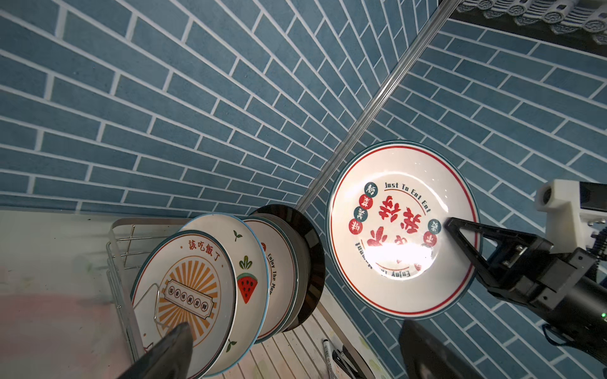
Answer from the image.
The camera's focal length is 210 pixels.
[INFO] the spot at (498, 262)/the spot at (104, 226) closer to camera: The spot at (498, 262)
